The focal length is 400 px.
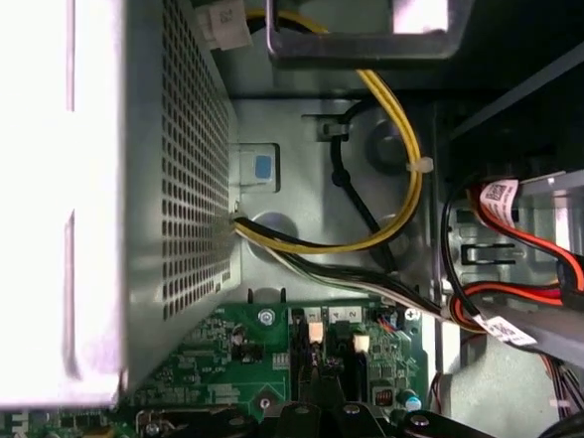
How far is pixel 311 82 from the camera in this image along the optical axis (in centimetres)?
19.1

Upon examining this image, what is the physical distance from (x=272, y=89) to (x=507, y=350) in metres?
0.190

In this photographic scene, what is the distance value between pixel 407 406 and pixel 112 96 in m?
0.190

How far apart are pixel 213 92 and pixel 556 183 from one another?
0.386ft

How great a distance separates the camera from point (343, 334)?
0.622 ft

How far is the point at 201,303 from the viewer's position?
10.9 centimetres

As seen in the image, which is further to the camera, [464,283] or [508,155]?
[464,283]

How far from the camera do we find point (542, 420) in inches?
8.41

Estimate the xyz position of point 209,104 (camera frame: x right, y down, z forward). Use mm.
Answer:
(-27, -37, 128)

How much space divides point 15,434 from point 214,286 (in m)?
0.151

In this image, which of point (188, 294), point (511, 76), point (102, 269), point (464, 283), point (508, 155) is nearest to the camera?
point (102, 269)

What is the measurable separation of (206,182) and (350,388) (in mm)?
120

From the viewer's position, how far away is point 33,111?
0.058m

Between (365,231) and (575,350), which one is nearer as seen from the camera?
(575,350)

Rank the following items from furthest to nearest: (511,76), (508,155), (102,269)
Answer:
(511,76) → (508,155) → (102,269)

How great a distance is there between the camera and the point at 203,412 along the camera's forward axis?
191 mm

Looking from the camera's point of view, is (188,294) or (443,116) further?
(443,116)

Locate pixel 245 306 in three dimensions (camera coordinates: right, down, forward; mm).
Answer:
(-23, 44, 198)

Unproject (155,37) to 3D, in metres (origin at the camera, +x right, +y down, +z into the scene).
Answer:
(-0.026, -0.034, 0.074)

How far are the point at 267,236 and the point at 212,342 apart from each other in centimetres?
6.3

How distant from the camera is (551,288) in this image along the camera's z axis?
0.139 metres

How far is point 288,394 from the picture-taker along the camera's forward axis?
195 millimetres

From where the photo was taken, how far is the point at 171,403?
19.4 centimetres
